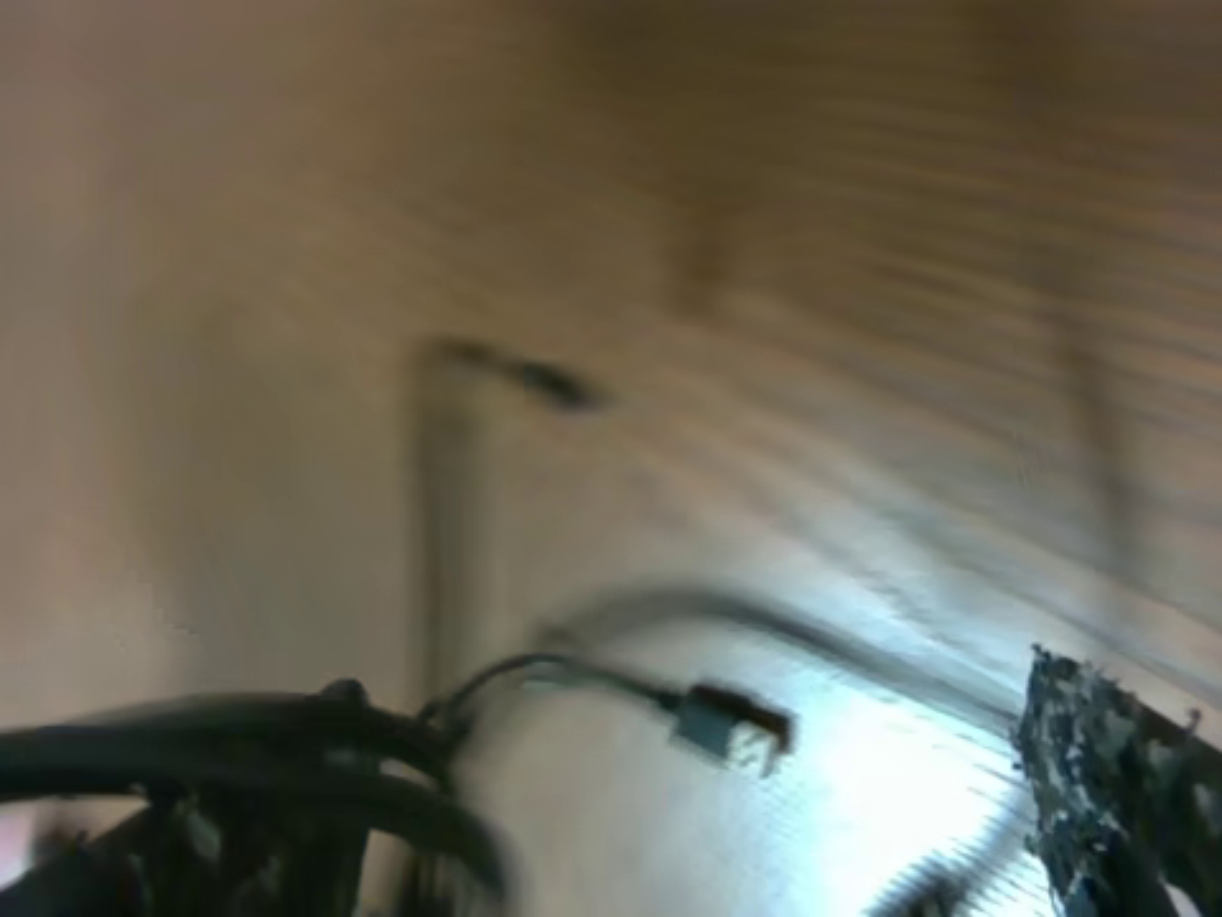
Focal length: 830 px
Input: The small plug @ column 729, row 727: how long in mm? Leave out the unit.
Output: 35
